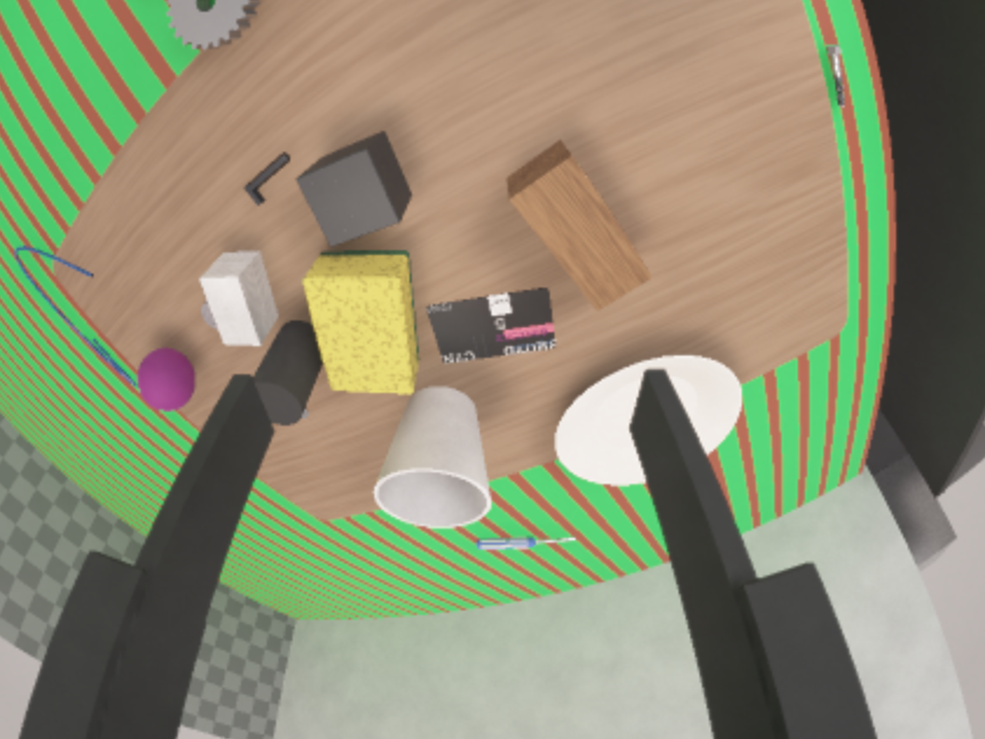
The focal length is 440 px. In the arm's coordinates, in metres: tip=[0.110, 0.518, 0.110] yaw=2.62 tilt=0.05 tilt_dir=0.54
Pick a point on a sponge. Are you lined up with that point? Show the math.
Sponge: pixel (366, 319)
Going straight down, the gripper lands at: (468, 180)
Offset right in the picture ≈ -0.064 m
Offset up in the picture ≈ -0.073 m
Picture right, in the arm's axes = (cos(yaw), sin(yaw)) = (cos(2.62), sin(2.62)) = (-0.867, 0.498)
Picture up, in the arm's axes = (-sin(yaw), cos(yaw)) = (-0.498, -0.867)
Move = offset right × picture right + offset up × picture up = -0.064 × (-0.867, 0.498) + (-0.073) × (-0.498, -0.867) = (0.092, 0.031) m
Target = tip + move = (0.110, 0.518) + (0.092, 0.031) = (0.202, 0.549) m
Distance to move = √(0.092² + 0.031²) = 0.097 m
Lined up (within 0.02 m)? 0.097 ≥ 0.02, so no
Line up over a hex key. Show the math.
Hex key: pixel (265, 176)
Going straight down, the gripper lands at: (468, 180)
Offset right in the picture ≈ -0.127 m
Offset up in the picture ≈ 0.014 m
Picture right, in the arm's axes = (cos(yaw), sin(yaw)) = (cos(2.62), sin(2.62)) = (-0.867, 0.498)
Picture up, in the arm's axes = (-sin(yaw), cos(yaw)) = (-0.498, -0.867)
Move = offset right × picture right + offset up × picture up = -0.127 × (-0.867, 0.498) + 0.014 × (-0.498, -0.867) = (0.103, -0.075) m
Target = tip + move = (0.110, 0.518) + (0.103, -0.075) = (0.213, 0.443) m
Distance to move = √(0.103² + (-0.075)²) = 0.127 m
Already lined up (within 0.02 m)? 0.127 ≥ 0.02, so no
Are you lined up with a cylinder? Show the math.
Cylinder: pixel (288, 373)
Going straight down, the gripper lands at: (468, 180)
Offset right in the picture ≈ -0.122 m
Offset up in the picture ≈ -0.106 m
Picture right, in the arm's axes = (cos(yaw), sin(yaw)) = (cos(2.62), sin(2.62)) = (-0.867, 0.498)
Picture up, in the arm's axes = (-sin(yaw), cos(yaw)) = (-0.498, -0.867)
Move = offset right × picture right + offset up × picture up = -0.122 × (-0.867, 0.498) + (-0.106) × (-0.498, -0.867) = (0.159, 0.031) m
Target = tip + move = (0.110, 0.518) + (0.159, 0.031) = (0.269, 0.549) m
Distance to move = √(0.159² + 0.031²) = 0.162 m
Lined up (within 0.02 m)? 0.162 ≥ 0.02, so no
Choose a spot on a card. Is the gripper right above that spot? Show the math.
Card: pixel (492, 326)
Going straight down, the gripper lands at: (468, 180)
Offset right in the picture ≈ 0.014 m
Offset up in the picture ≈ -0.106 m
Picture right, in the arm's axes = (cos(yaw), sin(yaw)) = (cos(2.62), sin(2.62)) = (-0.867, 0.498)
Picture up, in the arm's axes = (-sin(yaw), cos(yaw)) = (-0.498, -0.867)
Move = offset right × picture right + offset up × picture up = 0.014 × (-0.867, 0.498) + (-0.106) × (-0.498, -0.867) = (0.041, 0.099) m
Target = tip + move = (0.110, 0.518) + (0.041, 0.099) = (0.151, 0.617) m
Distance to move = √(0.041² + 0.099²) = 0.107 m
Lined up (within 0.02 m)? 0.107 ≥ 0.02, so no
